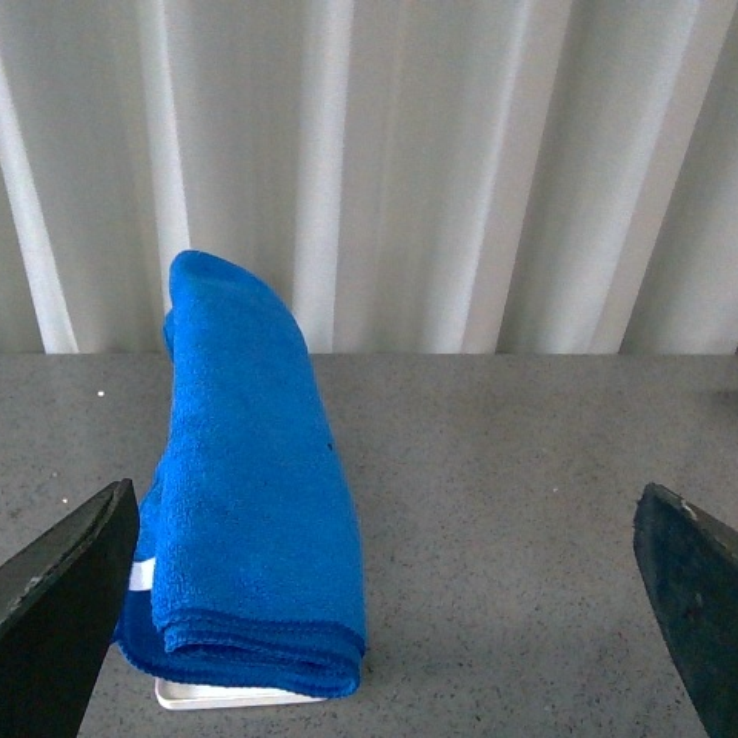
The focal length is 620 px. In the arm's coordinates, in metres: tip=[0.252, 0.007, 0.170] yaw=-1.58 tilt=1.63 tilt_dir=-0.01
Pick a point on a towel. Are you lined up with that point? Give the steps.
Towel: at (249, 492)
Where the gripper would land if lowered vertically: below the picture
Gap right in the picture ≈ -0.044 m
Gap up in the picture ≈ 0.181 m
Picture right, in the arm's axes = (cos(yaw), sin(yaw)) = (cos(-1.58), sin(-1.58)) = (-0.009, -1.000)
Picture up, in the arm's axes = (-sin(yaw), cos(yaw)) = (1.000, -0.009)
Move = gap right × picture right + gap up × picture up = -0.044 × (-0.009, -1.000) + 0.181 × (1.000, -0.009) = (0.181, 0.042) m
New position = tip + move = (0.252, 0.007) + (0.181, 0.042) = (0.433, 0.049) m
Distance to move = √(0.181² + 0.042²) = 0.186 m
Lined up (within 0.02 m)? 0.186 ≥ 0.02, so no
